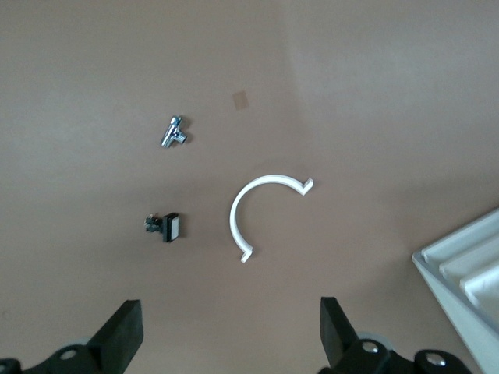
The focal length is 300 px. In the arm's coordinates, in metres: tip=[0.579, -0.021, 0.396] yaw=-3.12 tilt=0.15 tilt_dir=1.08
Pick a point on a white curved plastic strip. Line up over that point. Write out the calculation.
White curved plastic strip: pixel (281, 179)
Spot straight below the gripper: (262, 175)
Error right in the image ≈ 0.035 m
Error up in the image ≈ -0.006 m
Image right, in the arm's axes = (cos(yaw), sin(yaw)) = (cos(-3.12), sin(-3.12)) = (-1.000, -0.022)
Image up, in the arm's axes = (-sin(yaw), cos(yaw)) = (0.022, -1.000)
Move = error right × image right + error up × image up = 0.035 × (-1.000, -0.022) + (-0.006) × (0.022, -1.000) = (-0.035, 0.005) m
New position = tip + move = (0.579, -0.021) + (-0.035, 0.005) = (0.544, -0.016) m
Distance to move = √((-0.035)² + 0.005²) = 0.035 m
Lined up already (within 0.02 m)? 0.035 ≥ 0.02, so no
